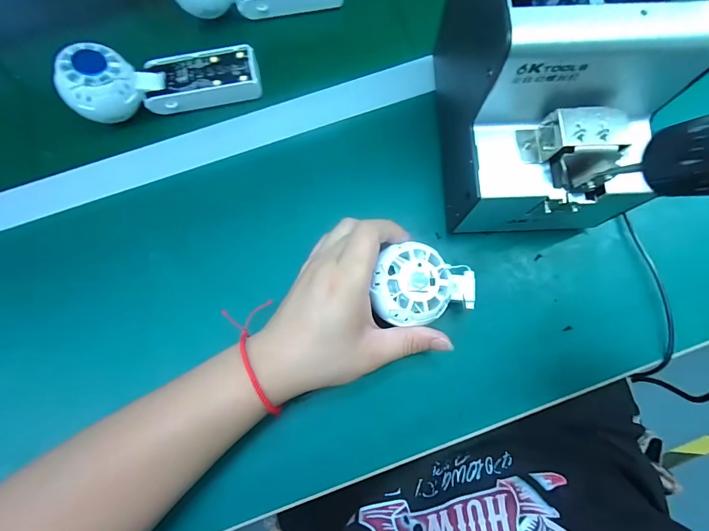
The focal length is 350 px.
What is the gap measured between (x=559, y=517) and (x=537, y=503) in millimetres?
16

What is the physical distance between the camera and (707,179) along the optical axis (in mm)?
147

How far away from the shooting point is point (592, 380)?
0.904ft

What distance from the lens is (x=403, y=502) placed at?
30.9cm

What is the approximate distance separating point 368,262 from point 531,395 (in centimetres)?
17.4

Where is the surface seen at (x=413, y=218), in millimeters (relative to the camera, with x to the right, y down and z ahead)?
(85, -68, 508)

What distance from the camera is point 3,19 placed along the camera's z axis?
0.829 meters

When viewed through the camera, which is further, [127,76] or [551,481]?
[127,76]

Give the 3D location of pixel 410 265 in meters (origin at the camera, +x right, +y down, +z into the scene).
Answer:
(0.039, 0.000, 0.246)

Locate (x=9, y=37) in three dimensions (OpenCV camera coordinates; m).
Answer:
(-0.825, -0.546, 0.838)

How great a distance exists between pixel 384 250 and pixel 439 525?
0.229 m

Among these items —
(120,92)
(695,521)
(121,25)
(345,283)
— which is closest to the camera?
(345,283)

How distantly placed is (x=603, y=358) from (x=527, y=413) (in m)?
0.076

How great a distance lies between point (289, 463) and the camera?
275mm

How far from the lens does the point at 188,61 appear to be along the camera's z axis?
0.337 m

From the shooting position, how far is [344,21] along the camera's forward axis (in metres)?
0.391

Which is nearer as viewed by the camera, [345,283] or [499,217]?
[345,283]

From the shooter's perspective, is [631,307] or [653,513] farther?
[631,307]

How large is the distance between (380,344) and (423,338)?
0.101ft

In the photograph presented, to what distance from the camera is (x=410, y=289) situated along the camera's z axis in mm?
241

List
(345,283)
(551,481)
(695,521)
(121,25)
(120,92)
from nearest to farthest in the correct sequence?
(345,283) → (551,481) → (120,92) → (695,521) → (121,25)

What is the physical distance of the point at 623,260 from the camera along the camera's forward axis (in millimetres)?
303
